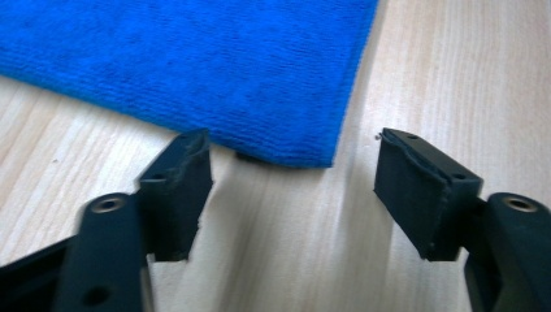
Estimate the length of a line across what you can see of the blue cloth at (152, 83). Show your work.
Physical size ≈ 14.9 cm
Opposite edges: (29, 83), (352, 83)
Apparent size = 352 - 29 = 323 px
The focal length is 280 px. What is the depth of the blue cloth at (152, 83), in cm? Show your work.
Distance = focal length × physical size / apparent size = 280 × 14.9 / 323 = 12.9 cm
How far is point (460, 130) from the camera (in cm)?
11.7
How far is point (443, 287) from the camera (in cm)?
9.6
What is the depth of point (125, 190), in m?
0.11
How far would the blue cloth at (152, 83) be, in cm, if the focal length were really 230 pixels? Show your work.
Distance = focal length × physical size / apparent size = 230 × 14.9 / 323 = 10.6 cm
